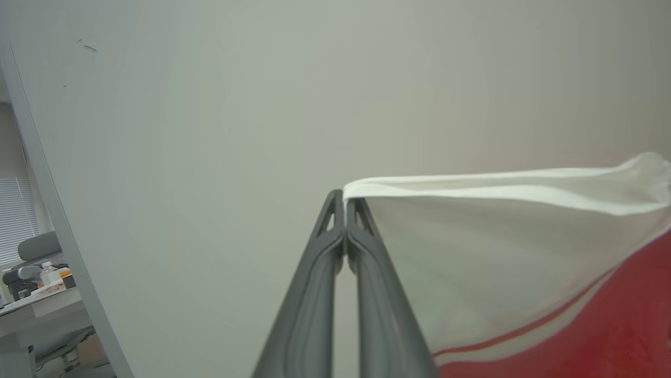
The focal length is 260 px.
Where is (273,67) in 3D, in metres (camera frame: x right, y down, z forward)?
(-0.077, -0.141, 0.322)

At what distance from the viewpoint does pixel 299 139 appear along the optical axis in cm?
33.2

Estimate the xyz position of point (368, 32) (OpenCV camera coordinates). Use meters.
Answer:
(0.044, -0.190, 0.329)

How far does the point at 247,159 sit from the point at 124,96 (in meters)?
0.170

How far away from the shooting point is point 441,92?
34.5 centimetres

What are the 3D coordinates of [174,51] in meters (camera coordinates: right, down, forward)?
(-0.200, -0.159, 0.313)

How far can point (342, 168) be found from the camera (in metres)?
0.341

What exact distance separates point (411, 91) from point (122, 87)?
0.370m

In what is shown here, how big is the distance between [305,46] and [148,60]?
0.197 meters

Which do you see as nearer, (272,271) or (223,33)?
(223,33)

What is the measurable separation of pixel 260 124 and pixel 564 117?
0.421 m

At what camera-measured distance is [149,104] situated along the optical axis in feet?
1.034

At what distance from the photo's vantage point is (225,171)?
13.09 inches

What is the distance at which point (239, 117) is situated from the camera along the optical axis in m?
0.326

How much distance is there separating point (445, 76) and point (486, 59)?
0.068m

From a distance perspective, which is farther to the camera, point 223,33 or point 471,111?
point 471,111

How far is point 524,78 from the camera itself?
350 mm

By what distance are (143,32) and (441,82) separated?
1.269ft

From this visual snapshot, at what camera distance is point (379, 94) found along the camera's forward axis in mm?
336

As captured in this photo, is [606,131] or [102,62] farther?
[606,131]

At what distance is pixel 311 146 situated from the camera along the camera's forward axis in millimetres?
334
